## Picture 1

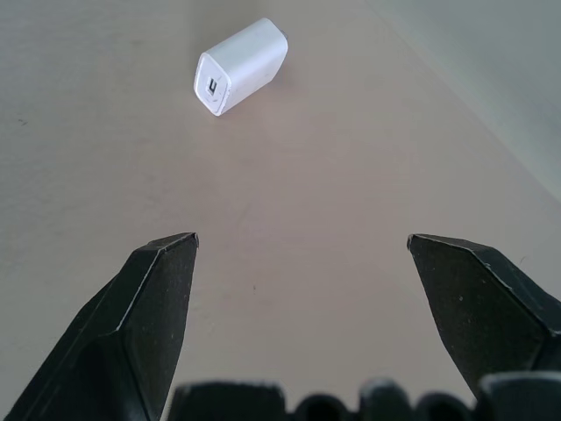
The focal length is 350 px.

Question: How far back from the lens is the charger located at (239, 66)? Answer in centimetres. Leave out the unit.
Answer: 17.1

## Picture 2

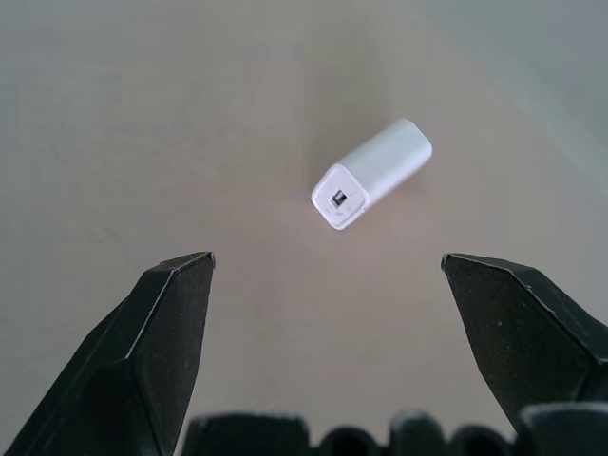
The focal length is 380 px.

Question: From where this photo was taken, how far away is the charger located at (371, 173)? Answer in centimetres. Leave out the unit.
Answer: 15.3

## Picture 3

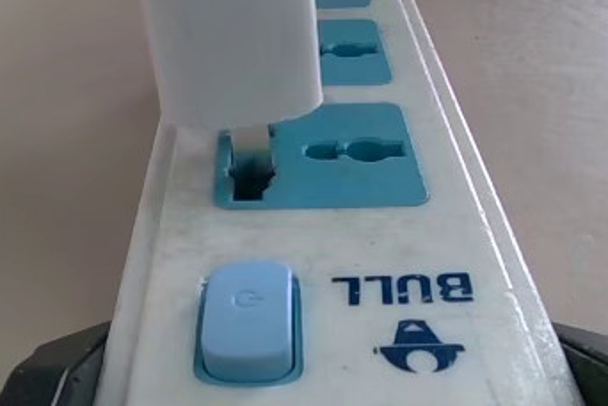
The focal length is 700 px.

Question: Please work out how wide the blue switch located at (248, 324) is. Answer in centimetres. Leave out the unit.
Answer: 1.3

